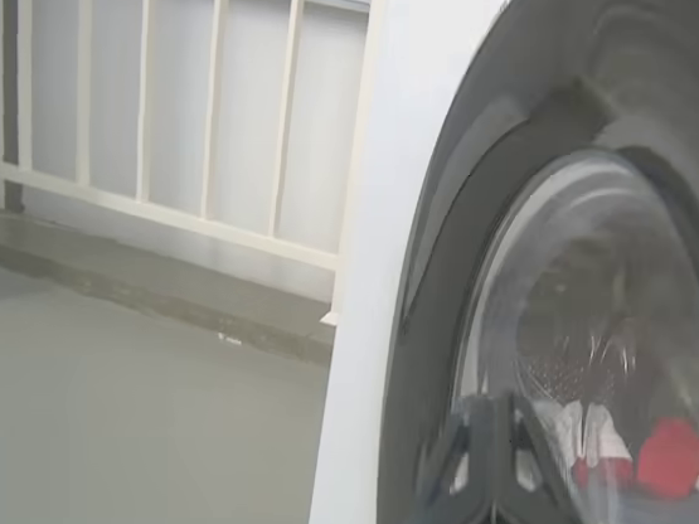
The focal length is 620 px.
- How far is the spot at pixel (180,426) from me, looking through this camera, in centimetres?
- Roughly 112.7 centimetres
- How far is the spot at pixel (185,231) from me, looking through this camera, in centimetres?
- Roughly 153.9 centimetres
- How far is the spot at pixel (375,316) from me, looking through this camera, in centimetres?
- Roughly 53.4 centimetres
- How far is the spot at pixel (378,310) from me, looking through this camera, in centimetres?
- Roughly 53.1 centimetres
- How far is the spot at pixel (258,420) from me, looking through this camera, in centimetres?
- Roughly 115.9 centimetres
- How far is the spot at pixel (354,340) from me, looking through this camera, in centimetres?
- Roughly 55.3 centimetres
